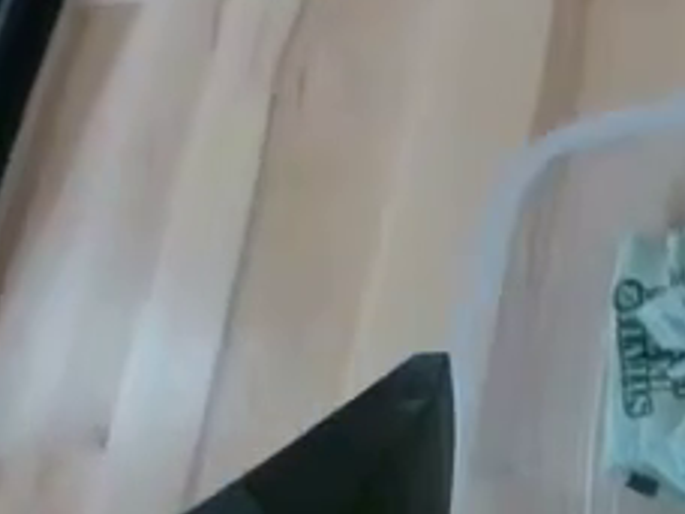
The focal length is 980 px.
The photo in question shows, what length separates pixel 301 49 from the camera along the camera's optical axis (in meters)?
0.33

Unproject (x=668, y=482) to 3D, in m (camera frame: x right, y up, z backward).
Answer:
(0.068, -0.047, -0.195)

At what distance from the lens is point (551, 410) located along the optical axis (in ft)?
0.77

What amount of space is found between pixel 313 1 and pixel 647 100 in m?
0.13

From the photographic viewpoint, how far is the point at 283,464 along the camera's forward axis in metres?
0.08

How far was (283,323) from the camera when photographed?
0.974 ft

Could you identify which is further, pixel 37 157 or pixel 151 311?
pixel 37 157

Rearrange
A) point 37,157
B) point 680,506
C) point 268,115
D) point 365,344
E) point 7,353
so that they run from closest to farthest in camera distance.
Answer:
point 680,506 < point 365,344 < point 268,115 < point 7,353 < point 37,157

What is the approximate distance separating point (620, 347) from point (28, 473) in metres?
0.21

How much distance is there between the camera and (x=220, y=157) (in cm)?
33.5

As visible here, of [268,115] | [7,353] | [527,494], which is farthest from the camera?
[7,353]

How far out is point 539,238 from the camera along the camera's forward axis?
0.25 meters

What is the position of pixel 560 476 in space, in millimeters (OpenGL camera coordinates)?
(52, -53, -229)

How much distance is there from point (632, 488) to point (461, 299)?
0.07 metres

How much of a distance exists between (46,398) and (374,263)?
131mm

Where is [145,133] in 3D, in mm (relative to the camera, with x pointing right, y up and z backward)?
(-66, 43, -362)

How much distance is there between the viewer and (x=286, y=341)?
29.4cm

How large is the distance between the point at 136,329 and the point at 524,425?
0.478ft

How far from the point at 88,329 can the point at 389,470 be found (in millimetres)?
281

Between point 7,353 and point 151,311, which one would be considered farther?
point 7,353

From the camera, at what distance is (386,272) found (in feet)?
0.92

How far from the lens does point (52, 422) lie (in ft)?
1.13

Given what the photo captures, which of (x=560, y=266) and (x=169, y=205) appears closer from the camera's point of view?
(x=560, y=266)
